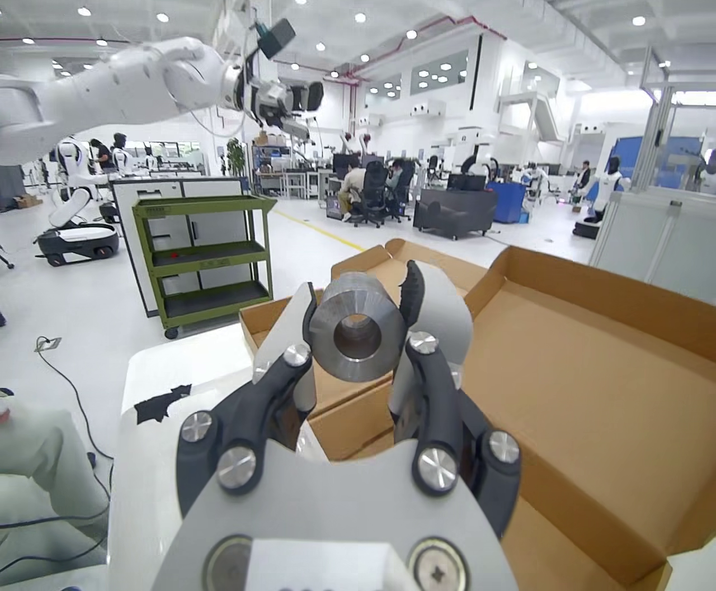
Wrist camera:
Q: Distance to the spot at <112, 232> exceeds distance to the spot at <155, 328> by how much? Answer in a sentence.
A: Measured from the camera, the spot at <112, 232> sits behind the spot at <155, 328> by 103 centimeters.
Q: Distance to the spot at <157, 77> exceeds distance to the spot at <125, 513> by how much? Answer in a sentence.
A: Measured from the camera, the spot at <157, 77> sits behind the spot at <125, 513> by 19 centimeters.
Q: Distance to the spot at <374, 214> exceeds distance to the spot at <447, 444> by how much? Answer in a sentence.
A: Measured from the camera, the spot at <374, 214> sits behind the spot at <447, 444> by 363 centimeters.
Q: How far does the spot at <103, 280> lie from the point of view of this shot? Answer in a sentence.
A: The spot at <103, 280> is at a depth of 217 centimeters.
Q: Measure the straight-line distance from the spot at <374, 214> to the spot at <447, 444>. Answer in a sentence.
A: The 3D distance between the spot at <374, 214> and the spot at <447, 444> comes to 377 centimeters.
